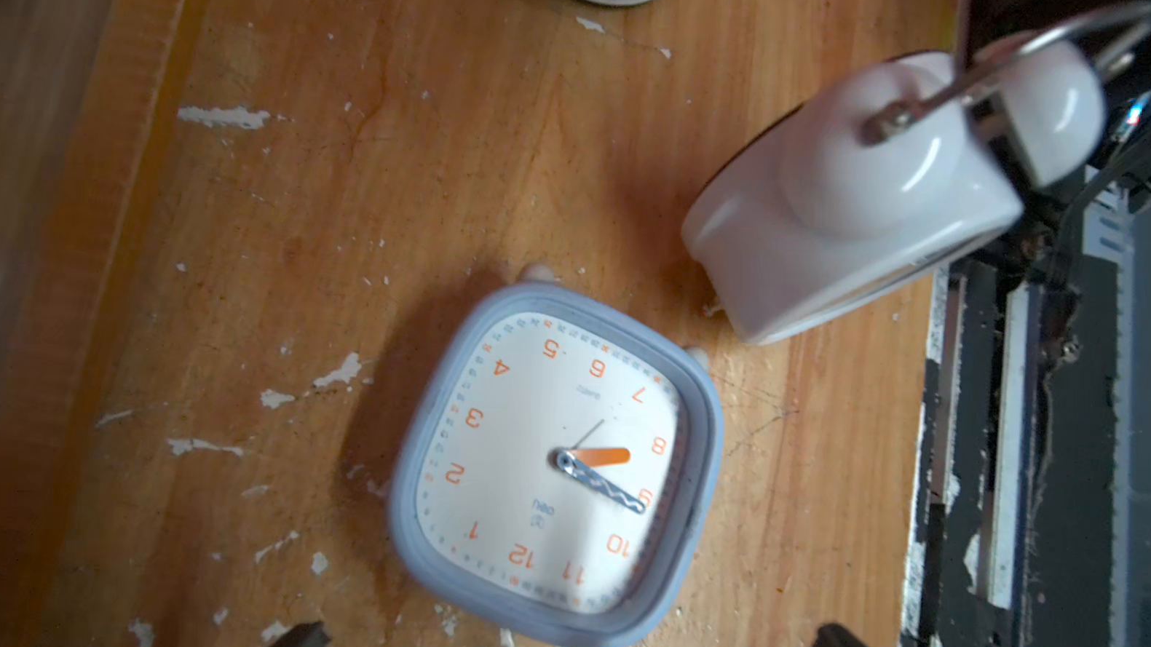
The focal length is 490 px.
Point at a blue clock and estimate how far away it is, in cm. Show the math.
Position in the image: (556, 472)
Opposite edges: (419, 407), (702, 529)
Size in pixels = √((702 − 419)² + (529 − 407)²) = 308 px
True size ≈ 9.5 cm
Distance from the camera = focal length × true size ÷ size in pixels = 490 × 9.5 ÷ 308 = 15.1 cm
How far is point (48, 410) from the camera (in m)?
0.12
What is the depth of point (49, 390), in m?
0.12
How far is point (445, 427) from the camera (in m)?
0.14
